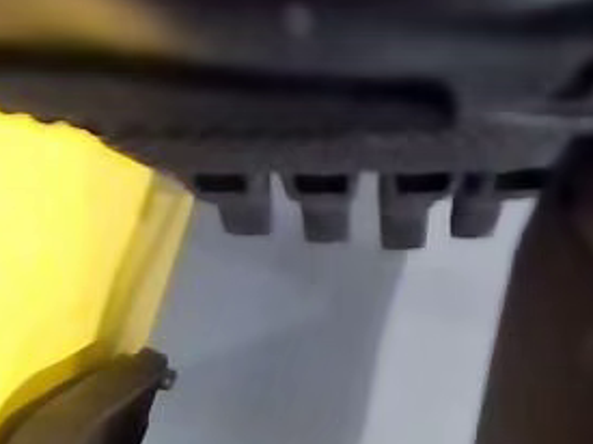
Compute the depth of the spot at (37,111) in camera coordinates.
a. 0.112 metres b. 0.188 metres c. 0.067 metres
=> c. 0.067 metres
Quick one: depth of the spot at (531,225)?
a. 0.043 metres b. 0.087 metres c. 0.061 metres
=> c. 0.061 metres
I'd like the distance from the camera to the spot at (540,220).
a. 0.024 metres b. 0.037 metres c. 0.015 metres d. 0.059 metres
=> d. 0.059 metres
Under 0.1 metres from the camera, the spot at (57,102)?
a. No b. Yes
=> b. Yes
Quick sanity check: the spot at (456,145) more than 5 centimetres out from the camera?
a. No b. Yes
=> b. Yes
